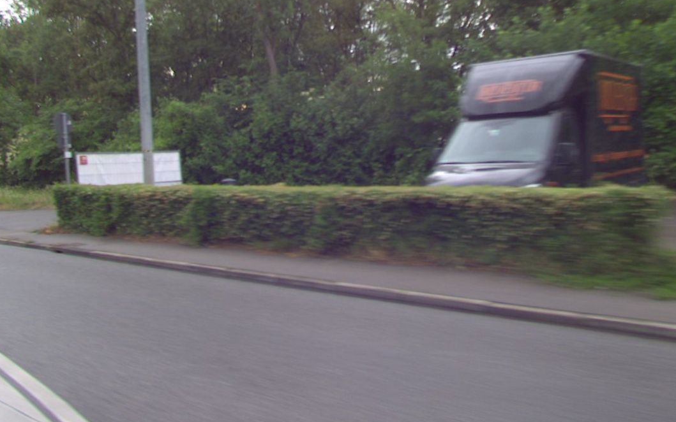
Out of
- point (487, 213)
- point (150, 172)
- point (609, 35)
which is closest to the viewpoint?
point (487, 213)

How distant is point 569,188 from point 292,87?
916 inches

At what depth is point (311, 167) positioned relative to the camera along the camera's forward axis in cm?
2617

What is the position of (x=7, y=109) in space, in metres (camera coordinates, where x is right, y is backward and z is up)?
(-19.90, -37.20, 5.94)

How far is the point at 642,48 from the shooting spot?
726 inches

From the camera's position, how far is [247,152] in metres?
26.7

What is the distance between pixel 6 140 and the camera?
120 feet

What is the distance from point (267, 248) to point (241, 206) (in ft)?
3.09

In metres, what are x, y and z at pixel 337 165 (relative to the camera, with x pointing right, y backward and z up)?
(-0.06, -25.74, 1.81)

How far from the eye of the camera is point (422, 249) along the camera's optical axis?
29.7 ft

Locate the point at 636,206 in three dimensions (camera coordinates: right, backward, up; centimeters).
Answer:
(329, -718, 6)

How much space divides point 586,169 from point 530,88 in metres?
1.63

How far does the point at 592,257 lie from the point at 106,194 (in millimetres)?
10454

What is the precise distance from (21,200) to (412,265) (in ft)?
88.3

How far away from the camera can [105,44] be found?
36.6m

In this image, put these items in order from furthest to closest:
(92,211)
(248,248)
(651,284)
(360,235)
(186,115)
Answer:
(186,115), (92,211), (248,248), (360,235), (651,284)

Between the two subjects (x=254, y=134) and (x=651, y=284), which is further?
(x=254, y=134)

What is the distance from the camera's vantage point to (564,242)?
7.70 metres

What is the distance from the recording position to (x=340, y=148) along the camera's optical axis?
25873 mm

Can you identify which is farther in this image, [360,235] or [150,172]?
[150,172]

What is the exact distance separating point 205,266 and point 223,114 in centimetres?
1958

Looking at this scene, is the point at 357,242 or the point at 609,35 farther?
the point at 609,35

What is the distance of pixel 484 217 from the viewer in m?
8.40
